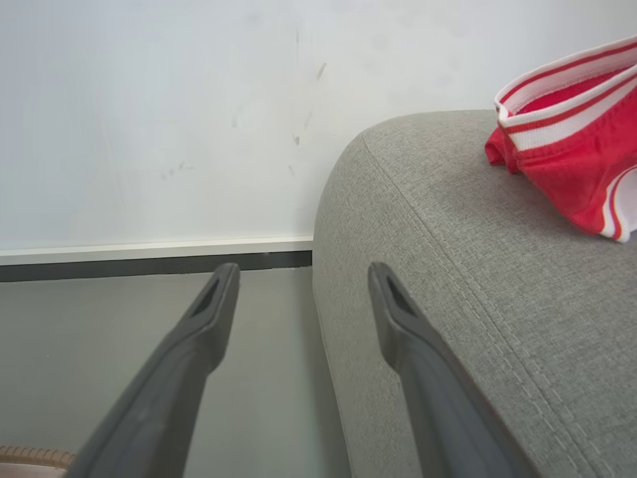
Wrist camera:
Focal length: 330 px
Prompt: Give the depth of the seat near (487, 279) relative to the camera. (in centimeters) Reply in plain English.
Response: The seat near (487, 279) is at a depth of 15.4 cm.

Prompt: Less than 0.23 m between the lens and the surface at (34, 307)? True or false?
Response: False

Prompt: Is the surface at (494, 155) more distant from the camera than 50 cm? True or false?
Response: False

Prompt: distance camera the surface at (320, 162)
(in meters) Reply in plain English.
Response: Measured from the camera, the surface at (320, 162) is 0.503 m away.

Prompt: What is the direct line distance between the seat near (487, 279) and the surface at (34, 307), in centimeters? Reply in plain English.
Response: From the seat near (487, 279) to the surface at (34, 307) it is 63.3 cm.

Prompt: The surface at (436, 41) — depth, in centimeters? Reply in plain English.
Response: Along the camera's viewing axis, the surface at (436, 41) is 42.9 cm out.

